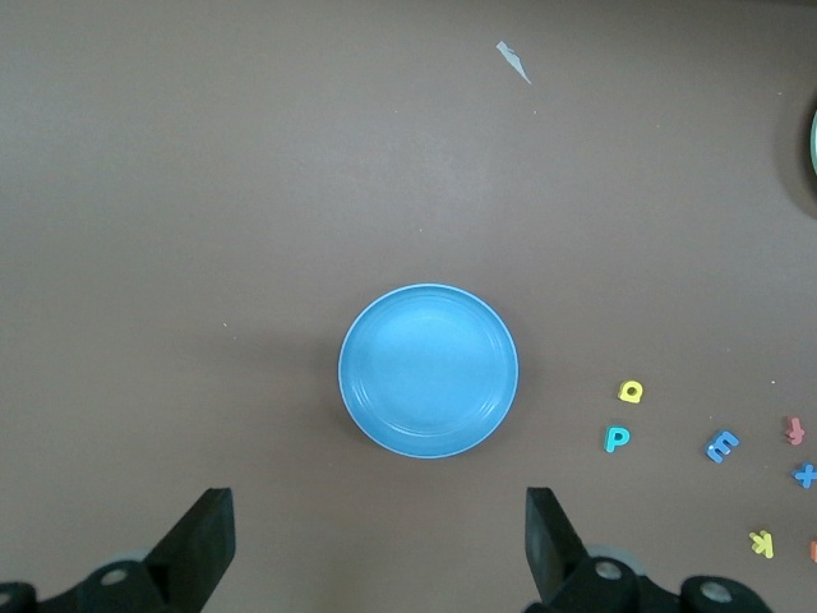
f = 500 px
The side-to-side move that centers the gripper on the blue plate near (429, 364) is 2.9 cm to the right.
For the fingertips to be even with the blue plate near (429, 364), the arm must advance 39.8 cm.
